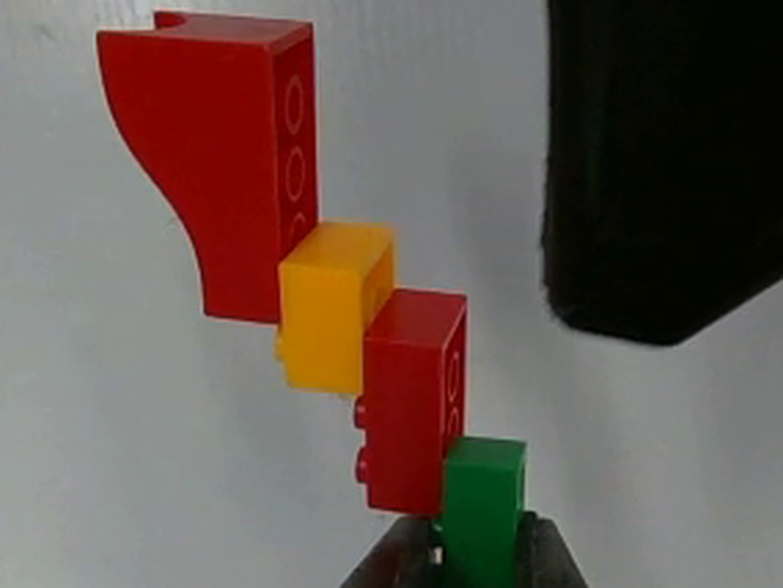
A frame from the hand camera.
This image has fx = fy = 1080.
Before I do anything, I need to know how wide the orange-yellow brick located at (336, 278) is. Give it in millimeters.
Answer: ~11 mm
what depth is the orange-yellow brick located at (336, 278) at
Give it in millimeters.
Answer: ~122 mm
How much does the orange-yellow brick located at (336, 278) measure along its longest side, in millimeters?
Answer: ~20 mm
